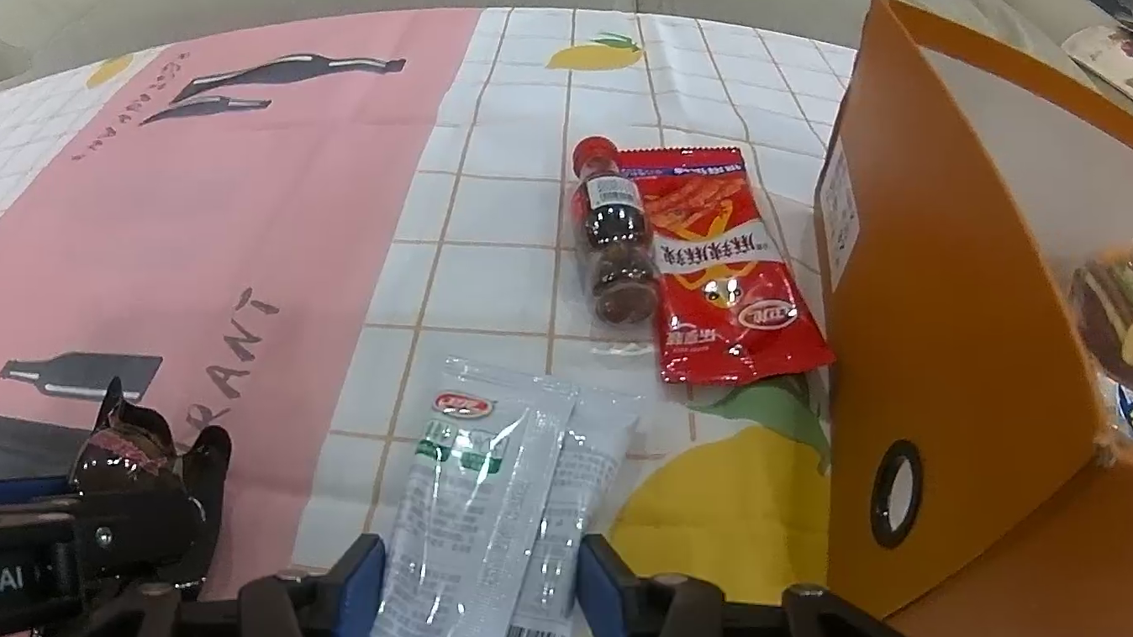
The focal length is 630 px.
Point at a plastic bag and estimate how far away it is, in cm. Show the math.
Pixel: (481, 472)
Edge pixels: (393, 532), (523, 581)
Size in the image = √((523 - 393)² + (581 - 532)²) = 139 px
Actual size ≈ 3.3 cm
Depth = focal length × actual size / size in the image = 630 × 3.3 / 139 = 15.0 cm
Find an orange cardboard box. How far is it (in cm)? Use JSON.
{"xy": [976, 172], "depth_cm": 10.3}
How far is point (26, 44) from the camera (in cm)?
56.2
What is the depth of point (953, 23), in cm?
15.9
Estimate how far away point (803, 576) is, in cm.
16.4
